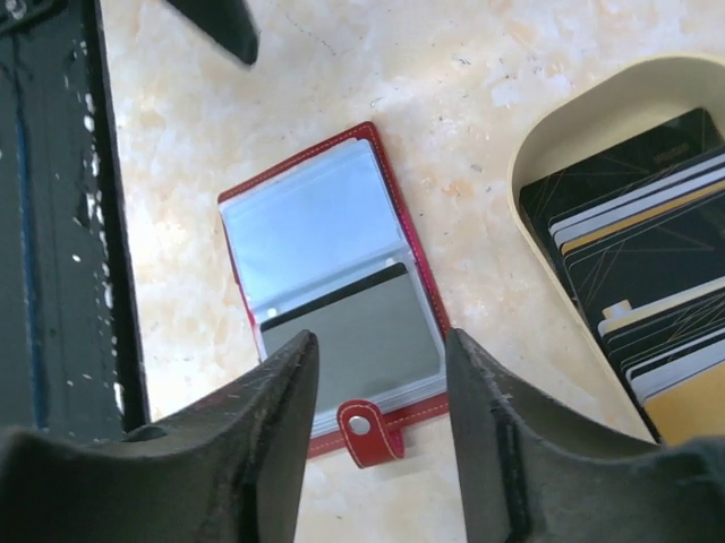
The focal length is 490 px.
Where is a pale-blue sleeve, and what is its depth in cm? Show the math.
Location: (304, 232)
Endpoints: (291, 179), (329, 279)
Size in pixels = sqrt((329 - 291)^2 + (279 - 179)^2) = 107 px
True size: about 6.0 cm
Depth = focal length * true size / size in pixels = 490 * 6.0 / 107 = 27.5 cm
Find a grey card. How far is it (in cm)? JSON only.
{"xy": [356, 333], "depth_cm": 24.4}
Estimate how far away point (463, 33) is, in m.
0.264
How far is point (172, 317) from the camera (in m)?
0.291
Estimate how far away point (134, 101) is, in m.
0.328
